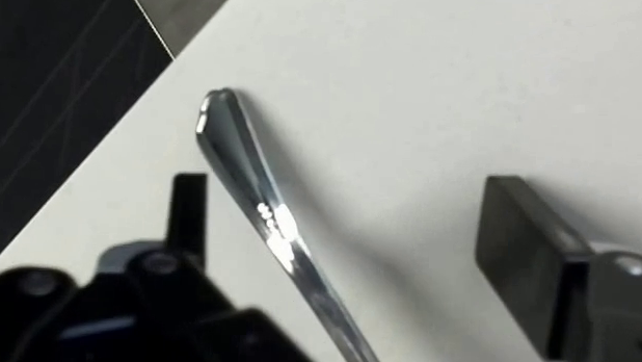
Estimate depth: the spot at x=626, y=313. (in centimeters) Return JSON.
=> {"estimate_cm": 11.3}
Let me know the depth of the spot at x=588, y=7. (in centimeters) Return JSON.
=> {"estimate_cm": 16.1}
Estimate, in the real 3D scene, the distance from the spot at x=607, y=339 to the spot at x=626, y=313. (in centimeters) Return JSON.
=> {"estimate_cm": 1.1}
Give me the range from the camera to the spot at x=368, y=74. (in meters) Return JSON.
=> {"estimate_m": 0.189}
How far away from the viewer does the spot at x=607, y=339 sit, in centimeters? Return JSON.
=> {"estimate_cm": 10.4}
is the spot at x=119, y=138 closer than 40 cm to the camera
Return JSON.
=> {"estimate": true}
